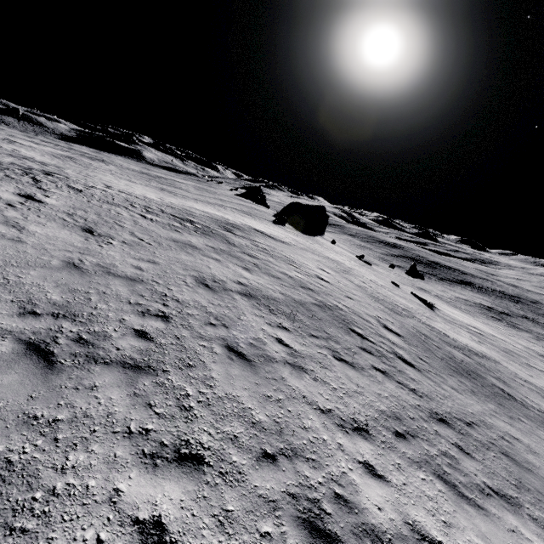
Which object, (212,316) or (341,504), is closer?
(341,504)

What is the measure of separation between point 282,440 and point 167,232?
1367 cm

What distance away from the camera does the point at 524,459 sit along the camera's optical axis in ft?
28.7

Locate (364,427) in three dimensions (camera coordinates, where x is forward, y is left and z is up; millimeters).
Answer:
(6609, -2241, -3790)

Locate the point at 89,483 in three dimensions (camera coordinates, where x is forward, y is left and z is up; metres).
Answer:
(3.55, 2.38, -2.76)

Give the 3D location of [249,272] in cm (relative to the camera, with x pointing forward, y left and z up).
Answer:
(1429, 118, -2)

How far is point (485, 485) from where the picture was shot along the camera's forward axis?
678 cm

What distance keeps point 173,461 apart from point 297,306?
8.54 m

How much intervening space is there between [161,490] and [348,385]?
5.77m

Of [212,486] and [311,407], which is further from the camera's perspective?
[311,407]

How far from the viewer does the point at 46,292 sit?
685cm

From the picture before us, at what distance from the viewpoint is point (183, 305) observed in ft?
28.1

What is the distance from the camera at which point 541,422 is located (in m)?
12.3

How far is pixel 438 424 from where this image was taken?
8344 mm

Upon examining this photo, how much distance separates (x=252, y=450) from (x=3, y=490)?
3313mm

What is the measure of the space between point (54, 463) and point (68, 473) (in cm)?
24

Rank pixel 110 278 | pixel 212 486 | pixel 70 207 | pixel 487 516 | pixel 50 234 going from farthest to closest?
pixel 70 207
pixel 50 234
pixel 110 278
pixel 487 516
pixel 212 486

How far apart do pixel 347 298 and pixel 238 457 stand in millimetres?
13305

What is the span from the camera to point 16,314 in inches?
231

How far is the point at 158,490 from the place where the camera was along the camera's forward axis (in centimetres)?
375

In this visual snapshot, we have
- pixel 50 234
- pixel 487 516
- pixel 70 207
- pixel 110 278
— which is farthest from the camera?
pixel 70 207

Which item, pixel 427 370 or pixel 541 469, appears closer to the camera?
pixel 541 469

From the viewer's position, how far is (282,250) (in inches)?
897
